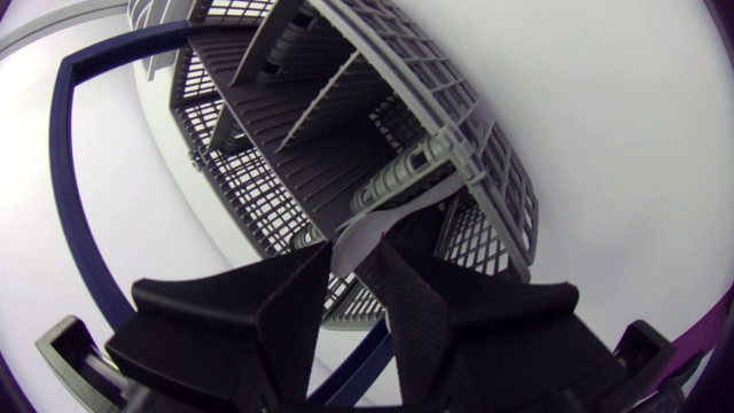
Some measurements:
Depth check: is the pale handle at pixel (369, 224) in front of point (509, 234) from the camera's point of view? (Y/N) N
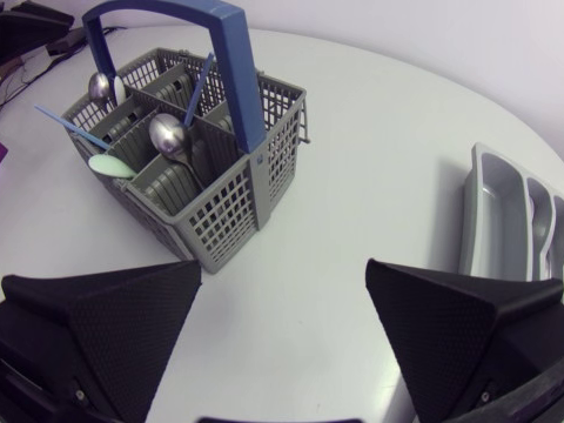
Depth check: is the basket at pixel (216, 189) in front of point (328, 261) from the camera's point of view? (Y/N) Y
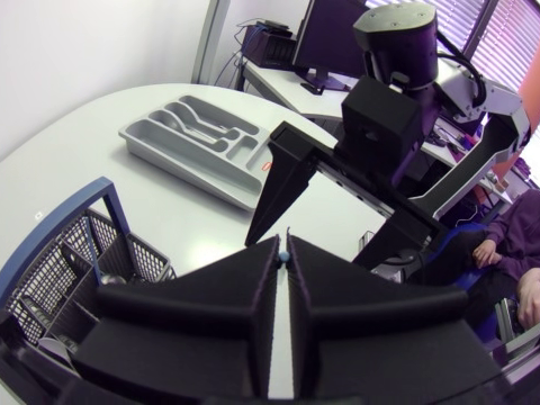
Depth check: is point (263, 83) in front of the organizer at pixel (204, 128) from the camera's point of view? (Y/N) N
